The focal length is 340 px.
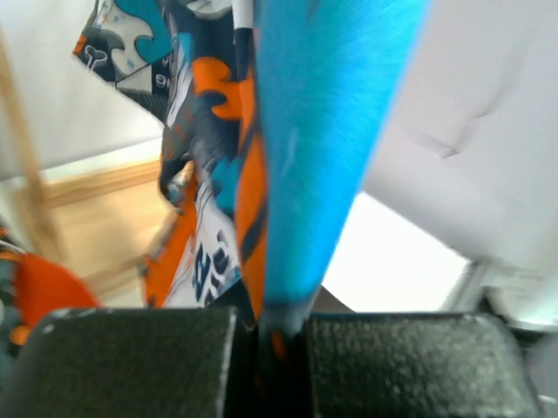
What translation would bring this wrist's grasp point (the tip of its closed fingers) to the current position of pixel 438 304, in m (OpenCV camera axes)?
(0.291, 0.159, 0.473)

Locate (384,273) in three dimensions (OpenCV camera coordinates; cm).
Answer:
(19.7, 12.6, 65.1)

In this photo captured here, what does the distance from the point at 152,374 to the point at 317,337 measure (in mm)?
16

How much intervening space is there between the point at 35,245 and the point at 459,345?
59.5 centimetres

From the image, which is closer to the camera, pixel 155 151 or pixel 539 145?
pixel 539 145

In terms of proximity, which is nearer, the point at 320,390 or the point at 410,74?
the point at 320,390

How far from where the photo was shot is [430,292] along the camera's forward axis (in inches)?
25.23

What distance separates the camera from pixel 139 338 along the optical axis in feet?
0.106

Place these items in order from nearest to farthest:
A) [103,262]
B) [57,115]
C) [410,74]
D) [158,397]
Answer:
[158,397], [103,262], [57,115], [410,74]

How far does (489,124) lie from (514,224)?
0.213 m

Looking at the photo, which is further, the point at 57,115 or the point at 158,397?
the point at 57,115

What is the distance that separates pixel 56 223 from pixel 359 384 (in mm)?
634

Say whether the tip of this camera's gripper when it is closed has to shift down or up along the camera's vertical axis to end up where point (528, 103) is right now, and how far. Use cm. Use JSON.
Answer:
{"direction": "up", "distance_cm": 20.8}

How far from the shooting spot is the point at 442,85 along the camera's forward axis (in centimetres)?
69.6

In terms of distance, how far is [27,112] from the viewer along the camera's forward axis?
581 millimetres

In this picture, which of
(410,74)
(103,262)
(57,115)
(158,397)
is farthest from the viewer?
(410,74)

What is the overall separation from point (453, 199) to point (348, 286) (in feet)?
1.141

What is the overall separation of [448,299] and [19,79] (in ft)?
2.740

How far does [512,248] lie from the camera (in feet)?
2.353

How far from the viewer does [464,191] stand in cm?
74.0

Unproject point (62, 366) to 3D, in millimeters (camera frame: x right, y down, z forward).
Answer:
(-20, 15, 31)

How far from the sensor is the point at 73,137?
665 millimetres

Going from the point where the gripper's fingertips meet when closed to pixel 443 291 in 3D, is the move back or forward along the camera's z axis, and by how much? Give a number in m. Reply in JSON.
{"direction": "forward", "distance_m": 0.502}

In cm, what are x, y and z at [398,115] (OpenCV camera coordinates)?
(26.7, -21.3, 77.7)

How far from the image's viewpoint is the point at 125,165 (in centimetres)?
65.0

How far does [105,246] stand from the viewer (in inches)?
21.14

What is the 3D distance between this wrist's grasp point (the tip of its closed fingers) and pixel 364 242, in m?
0.589
